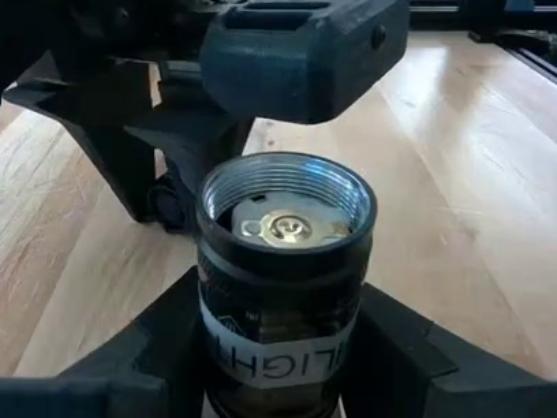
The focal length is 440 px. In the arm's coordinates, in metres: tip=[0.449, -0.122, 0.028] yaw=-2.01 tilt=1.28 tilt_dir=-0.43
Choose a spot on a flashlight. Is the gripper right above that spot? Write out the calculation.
Flashlight: pixel (288, 206)
Going straight down, the gripper lands at: (264, 286)
Gap right in the image ≈ 0.002 m
Gap up in the image ≈ -0.012 m, ignoring height (the point only appears above the landing spot because of the viewpoint)
Image right, in the arm's axes = (cos(yaw), sin(yaw)) = (cos(-2.01), sin(-2.01)) = (-0.425, -0.905)
Image up, in the arm's axes = (-sin(yaw), cos(yaw)) = (0.905, -0.425)
Move = gap right · image right + gap up · image up = 0.002 · (-0.425, -0.905) + (-0.012) · (0.905, -0.425) = (-0.012, 0.003) m
Goal = tip + move = (0.449, -0.122) + (-0.012, 0.003) = (0.437, -0.119) m
Length of the move = √((-0.012)² + 0.003²) = 0.012 m
Lined up (within 0.02 m)? 0.012 < 0.02, so yes
